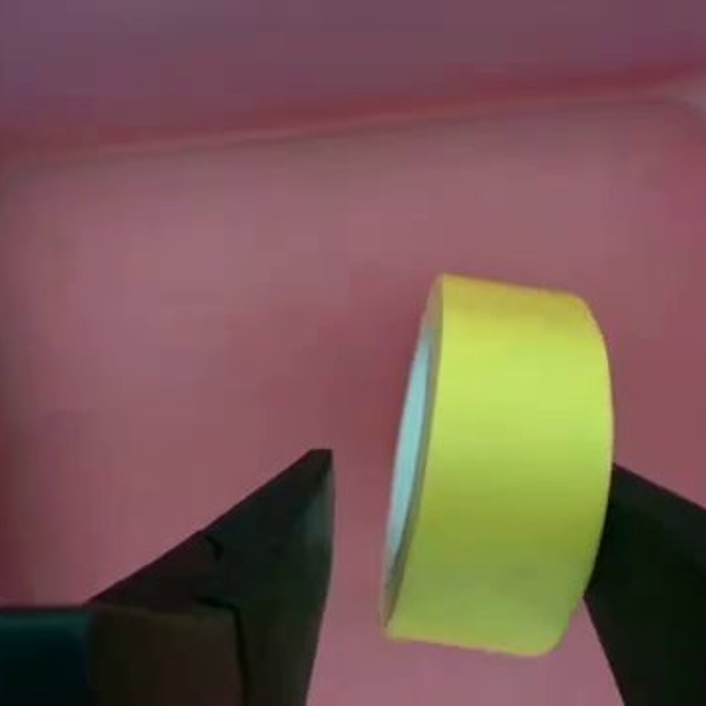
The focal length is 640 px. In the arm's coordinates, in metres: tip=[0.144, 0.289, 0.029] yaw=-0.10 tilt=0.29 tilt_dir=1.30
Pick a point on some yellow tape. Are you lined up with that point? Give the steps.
Yellow tape: pixel (499, 465)
Going straight down, the gripper lands at: (444, 470)
Error right in the picture ≈ 0.002 m
Error up in the picture ≈ 0.007 m
Picture right, in the arm's axes = (cos(yaw), sin(yaw)) = (cos(-0.10), sin(-0.10)) = (0.995, -0.100)
Picture up, in the arm's axes = (-sin(yaw), cos(yaw)) = (0.100, 0.995)
Move = error right · picture right + error up · picture up = 0.002 · (0.995, -0.100) + 0.007 · (0.100, 0.995) = (0.003, 0.007) m
Goal = tip + move = (0.144, 0.289) + (0.003, 0.007) = (0.147, 0.296) m
Length of the move = √(0.003² + 0.007²) = 0.008 m
Lined up (within 0.02 m)? 0.008 < 0.02, so yes
